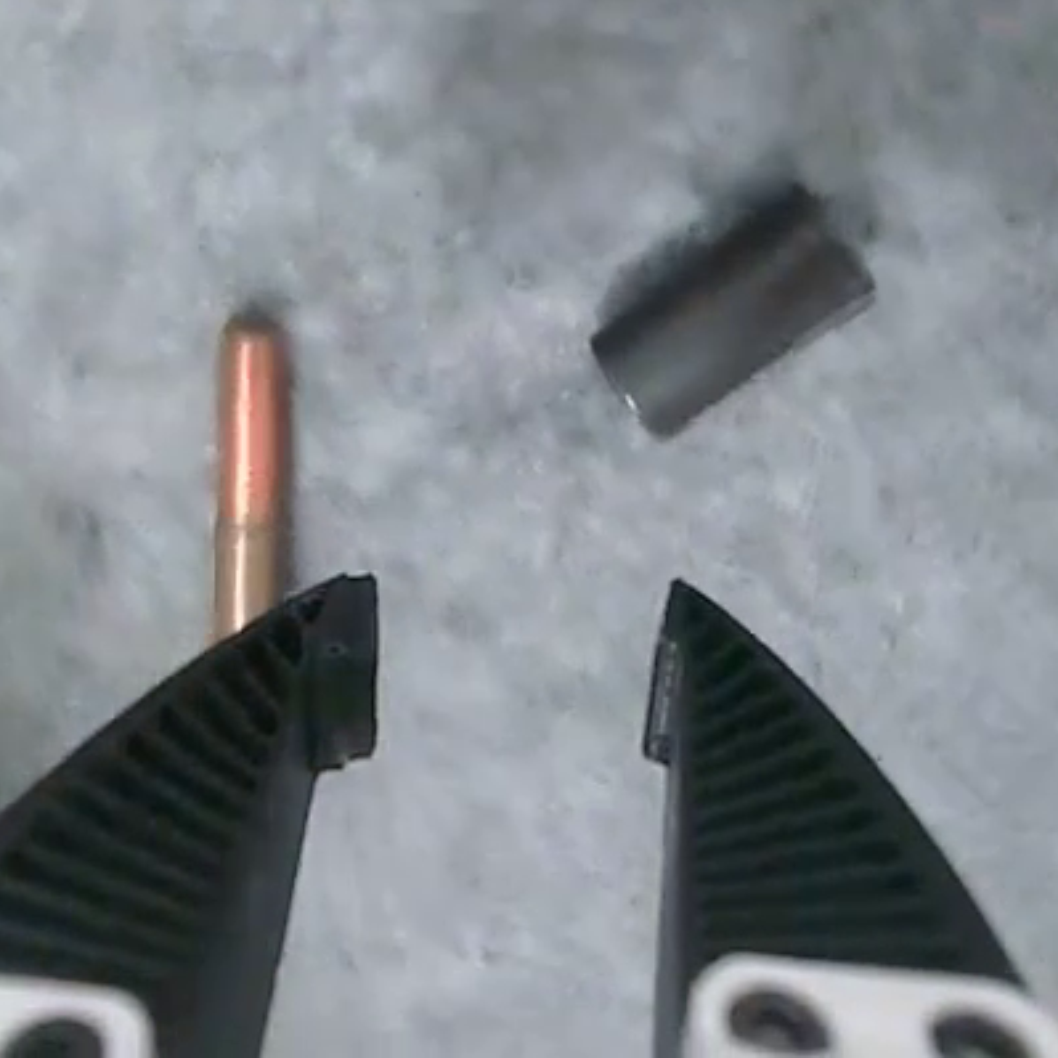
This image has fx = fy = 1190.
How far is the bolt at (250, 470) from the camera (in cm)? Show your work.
True size ≈ 1.1 cm
Edge pixels: (218, 470), (292, 471)
Apparent size = √((292 - 218)² + (471 - 470)²) = 74 px
Distance from the camera = focal length × true size / apparent size = 1190 × 1.1 / 74 = 17.7 cm
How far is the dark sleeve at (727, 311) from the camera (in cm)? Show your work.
True size ≈ 3.3 cm
Edge pixels: (615, 387), (837, 237)
Apparent size = √((837 - 615)² + (387 - 237)²) = 268 px
Distance from the camera = focal length × true size / apparent size = 1190 × 3.3 / 268 = 14.7 cm
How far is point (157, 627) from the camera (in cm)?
19.0
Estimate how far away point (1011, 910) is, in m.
0.203
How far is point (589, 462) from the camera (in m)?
0.176
